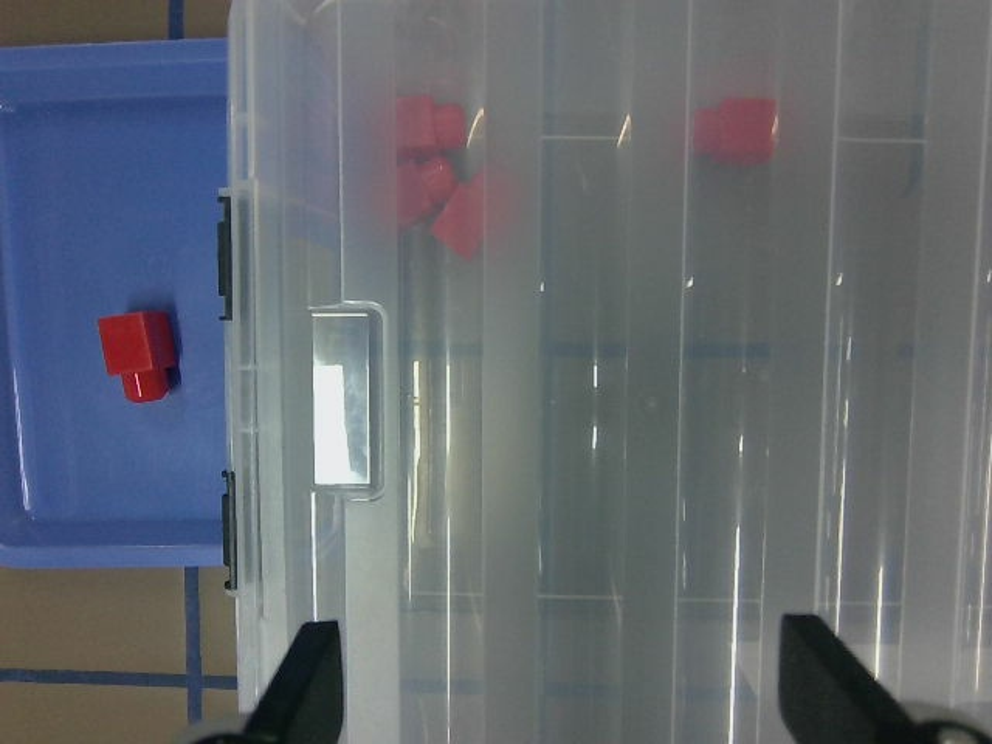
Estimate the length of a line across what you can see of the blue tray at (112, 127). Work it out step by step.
Real size: about 33.2 cm
Edge pixels: (113, 45), (113, 564)
Size in pixels = 564 - 45 = 519 px
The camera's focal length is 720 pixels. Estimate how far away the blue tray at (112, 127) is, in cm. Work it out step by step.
Distance from the camera = focal length * real size / size in pixels = 720 * 33.2 / 519 = 46.1 cm
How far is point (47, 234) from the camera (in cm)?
47.5
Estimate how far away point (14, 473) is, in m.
0.49
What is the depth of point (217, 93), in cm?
45.9
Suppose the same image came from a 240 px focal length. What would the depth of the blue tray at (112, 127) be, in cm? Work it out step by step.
Distance from the camera = focal length * real size / size in pixels = 240 * 33.2 / 519 = 15.4 cm
